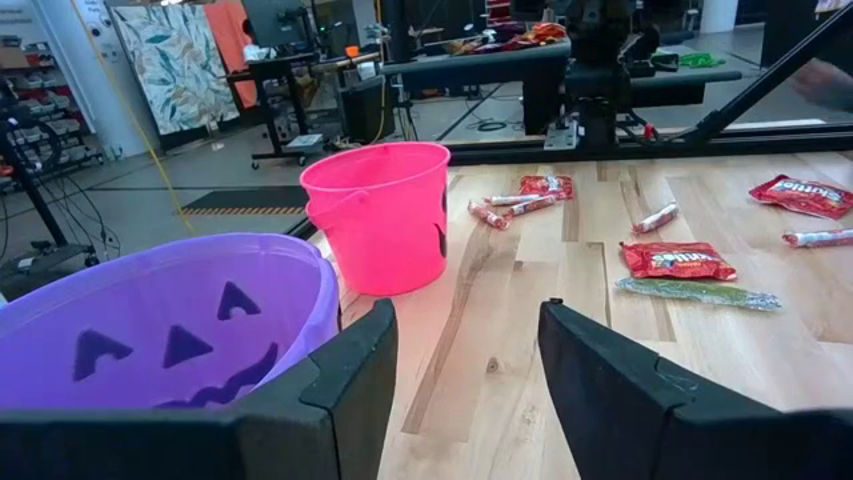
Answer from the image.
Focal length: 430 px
Q1. So is the red candy packet at [683, 260] left of the fingers, or right of them?
A1. right

Q2. In the gripper frame, how far must I translate up or down so I'm aligned with the purple bucket at [167, 328]? Give it in cm.
A2. 7.8 down

Q3. How far the fingers are from the pink bucket at [365, 207]? Give it in cm.
A3. 26.1

Q4. how far are the fingertips from the pale stick candy at [715, 294]? Give it in cm.
A4. 33.0

Q5. what's the forward distance to the purple bucket at [167, 328] from the fingertips along the tool axis
Give it in cm.
A5. 12.4

Q6. What's the left-right separation from the fingertips to the purple bucket at [167, 328]? Give it in cm.
A6. 16.6 left

Q7. How far away from the viewer does the red candy packet at [683, 260] sit? Give it in cm.
A7. 39.1

